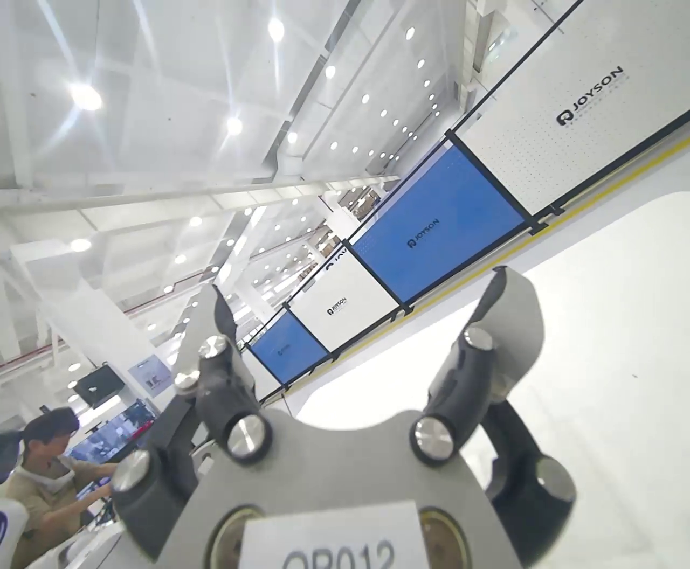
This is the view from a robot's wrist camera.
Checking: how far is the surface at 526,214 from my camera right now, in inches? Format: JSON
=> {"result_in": 79.8}
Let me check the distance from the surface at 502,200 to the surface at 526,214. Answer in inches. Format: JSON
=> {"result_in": 8.7}
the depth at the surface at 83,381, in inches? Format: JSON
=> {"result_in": 171.1}
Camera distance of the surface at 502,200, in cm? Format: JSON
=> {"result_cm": 206.5}
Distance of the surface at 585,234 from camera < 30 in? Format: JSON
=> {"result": false}
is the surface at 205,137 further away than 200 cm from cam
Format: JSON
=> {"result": true}
